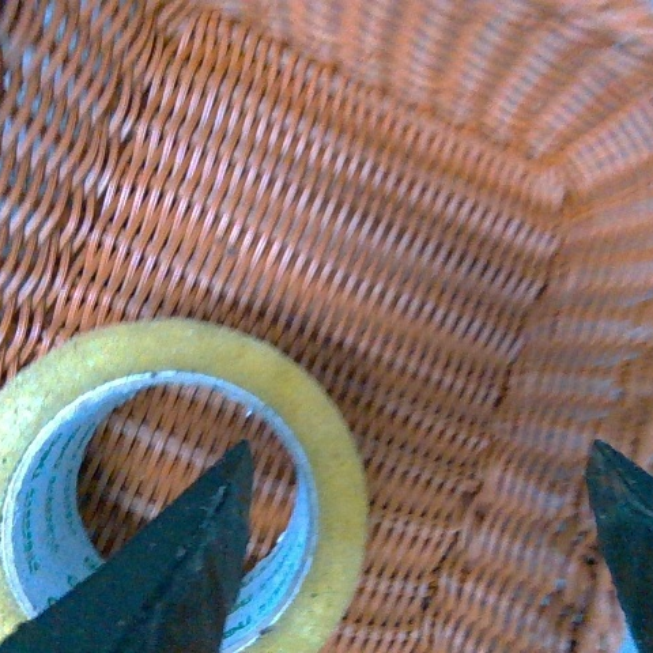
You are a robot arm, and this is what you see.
### Is the brown wicker basket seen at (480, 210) higher or lower than the gripper's aim point in the wrist camera, and by what distance, in centimetres?
0.4 centimeters up

### Relative to where the hand is now, is the tape left or right?
left

### The brown wicker basket: left or right of the hand?
right

### How far ahead of the fingertips is the tape, measured along the gripper's pointing direction, in centimetres?
1.4 centimeters

### Determine the vertical component, in the gripper camera image, of the tape's offset from the gripper's pointing line. Give it in centimetres.
4.6 centimeters down

